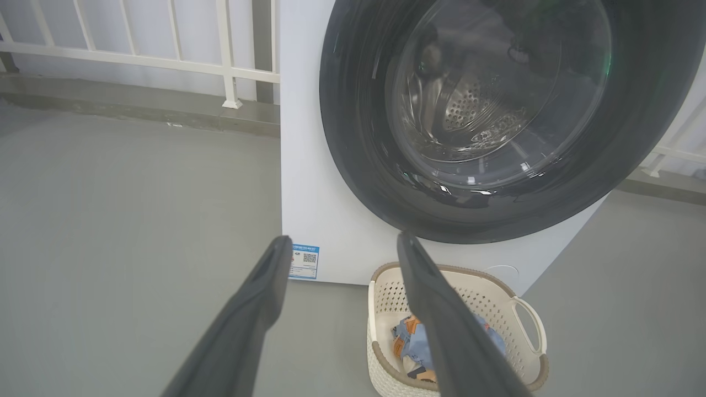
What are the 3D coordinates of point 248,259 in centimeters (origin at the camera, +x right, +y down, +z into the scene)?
(-25.2, 10.8, 66.4)

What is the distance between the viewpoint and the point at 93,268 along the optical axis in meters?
0.58

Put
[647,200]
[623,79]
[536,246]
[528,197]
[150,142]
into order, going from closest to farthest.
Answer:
[623,79]
[528,197]
[536,246]
[150,142]
[647,200]

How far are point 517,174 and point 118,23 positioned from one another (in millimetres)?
1503

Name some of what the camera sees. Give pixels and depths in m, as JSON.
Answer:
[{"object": "white railing", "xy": [137, 55], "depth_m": 1.076}, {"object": "clothes", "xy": [414, 344], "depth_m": 0.479}, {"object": "door", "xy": [353, 138], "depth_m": 0.383}, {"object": "basket", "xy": [496, 293], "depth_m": 0.548}]

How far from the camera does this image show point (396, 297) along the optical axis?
23.15 inches

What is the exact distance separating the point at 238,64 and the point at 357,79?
41.36 inches

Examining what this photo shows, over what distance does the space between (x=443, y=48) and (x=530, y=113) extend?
0.19m

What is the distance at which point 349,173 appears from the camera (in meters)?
0.41

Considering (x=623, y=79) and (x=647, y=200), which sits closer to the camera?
(x=623, y=79)

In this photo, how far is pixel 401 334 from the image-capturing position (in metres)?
0.54

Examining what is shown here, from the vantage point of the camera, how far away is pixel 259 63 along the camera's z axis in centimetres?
113.3

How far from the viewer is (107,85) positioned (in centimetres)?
123.4

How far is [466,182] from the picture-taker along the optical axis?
47.9 cm

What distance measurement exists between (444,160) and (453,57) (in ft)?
0.54

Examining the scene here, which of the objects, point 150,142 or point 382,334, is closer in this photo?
point 382,334

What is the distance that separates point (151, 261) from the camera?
24.53 inches

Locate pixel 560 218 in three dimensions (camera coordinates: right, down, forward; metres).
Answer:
(0.353, 0.005, 0.448)
